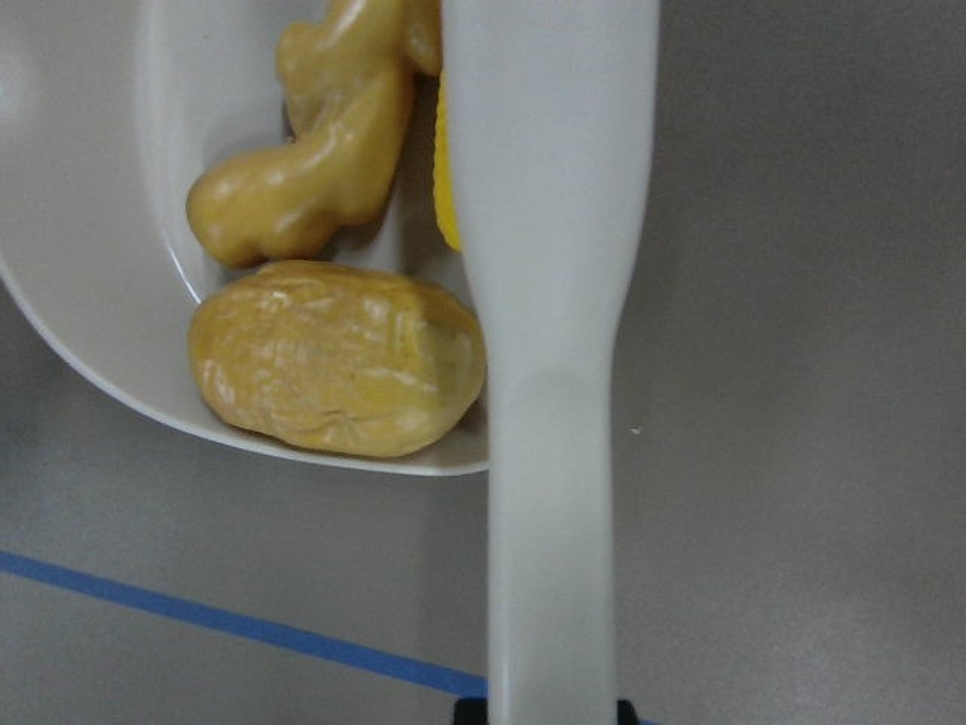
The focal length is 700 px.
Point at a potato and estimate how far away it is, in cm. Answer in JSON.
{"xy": [320, 355], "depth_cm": 20.6}
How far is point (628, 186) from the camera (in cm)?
11.8
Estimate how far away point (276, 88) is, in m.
0.241
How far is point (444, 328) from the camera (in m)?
0.205
